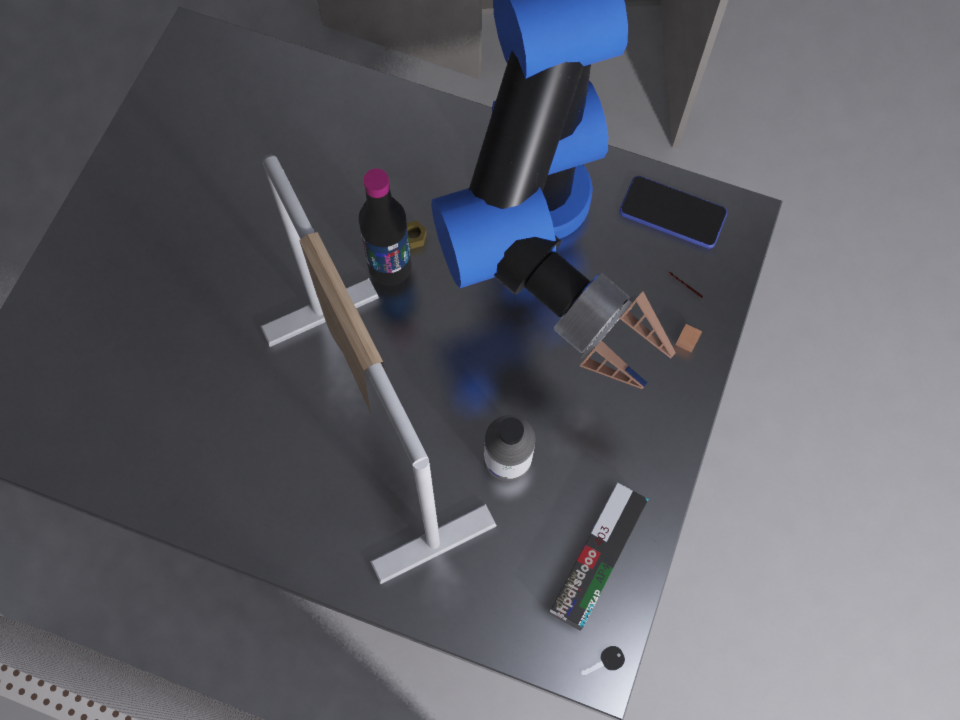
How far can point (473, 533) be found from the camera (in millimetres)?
1314

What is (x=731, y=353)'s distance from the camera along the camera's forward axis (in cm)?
141.6

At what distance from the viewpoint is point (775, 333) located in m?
2.12

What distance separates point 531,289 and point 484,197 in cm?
11.9

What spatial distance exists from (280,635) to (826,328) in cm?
121.9

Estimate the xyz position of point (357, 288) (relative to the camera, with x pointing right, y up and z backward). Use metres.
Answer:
(-0.167, 0.097, -1.433)

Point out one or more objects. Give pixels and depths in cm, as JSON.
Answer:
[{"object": "box", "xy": [598, 557], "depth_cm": 128.1}, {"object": "nut", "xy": [419, 229], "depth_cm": 146.6}]

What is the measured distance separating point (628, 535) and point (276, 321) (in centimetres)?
54.2

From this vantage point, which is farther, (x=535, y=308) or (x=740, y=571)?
(x=740, y=571)

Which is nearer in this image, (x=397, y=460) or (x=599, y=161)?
(x=397, y=460)

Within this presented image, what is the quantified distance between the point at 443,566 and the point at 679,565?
77.4 cm

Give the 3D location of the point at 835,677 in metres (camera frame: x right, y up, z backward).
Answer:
(0.635, -0.567, -1.883)

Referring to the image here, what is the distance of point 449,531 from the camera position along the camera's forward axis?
1.31 metres

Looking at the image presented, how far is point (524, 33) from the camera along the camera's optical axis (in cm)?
109.6

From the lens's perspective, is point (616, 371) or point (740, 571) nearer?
point (616, 371)

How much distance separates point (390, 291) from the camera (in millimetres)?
1445

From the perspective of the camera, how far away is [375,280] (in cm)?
144.8

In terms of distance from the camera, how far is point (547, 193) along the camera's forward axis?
4.610 feet
